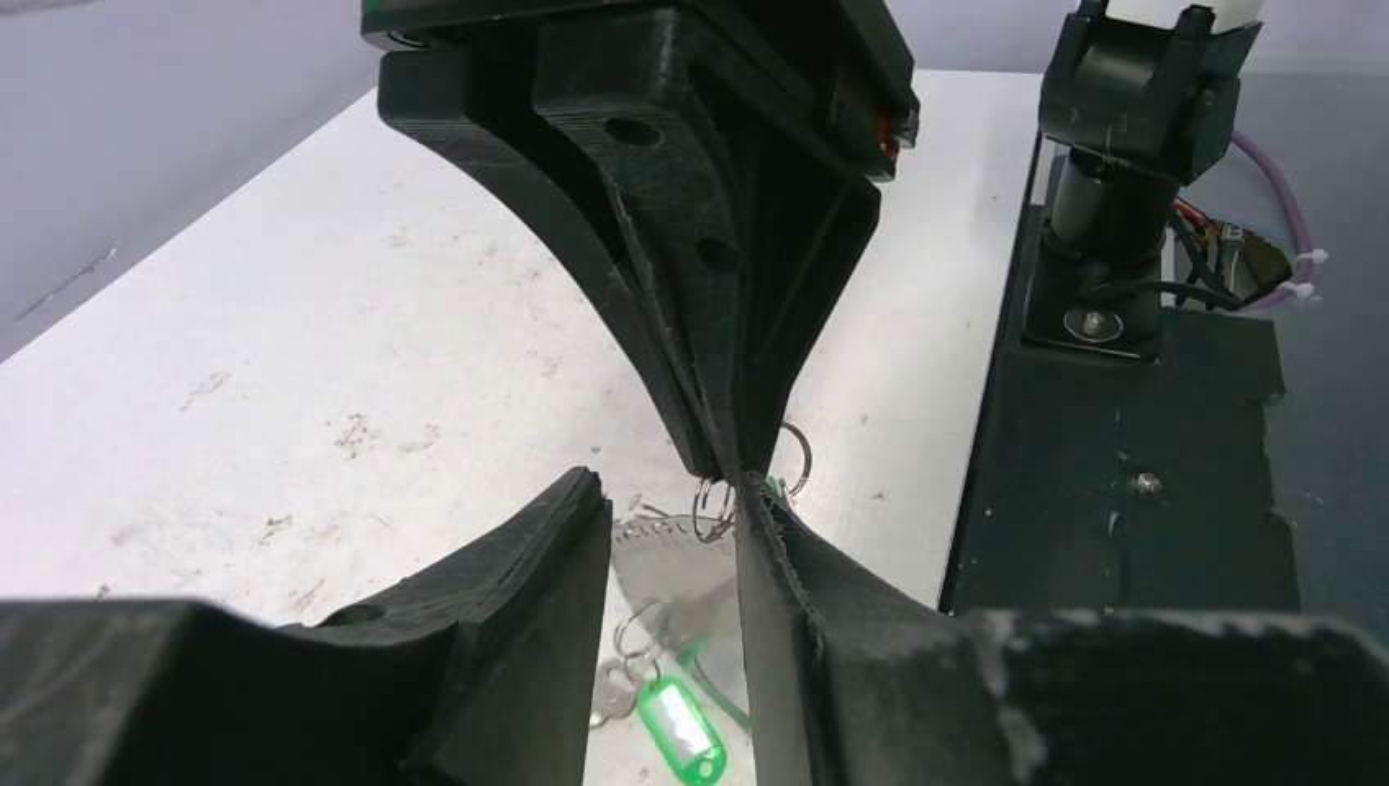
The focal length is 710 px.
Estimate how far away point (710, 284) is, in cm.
13.1
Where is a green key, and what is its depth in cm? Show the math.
Position in the image: (677, 724)
Edge pixels: (659, 747), (705, 718)
Size in pixels = √((705 - 659)² + (747 - 718)²) = 54 px
Physical size ≈ 2.2 cm
Depth = focal length · physical size / size in pixels = 710 · 2.2 / 54 = 28.9 cm
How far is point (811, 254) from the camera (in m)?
0.155
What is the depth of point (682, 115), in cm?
9.1
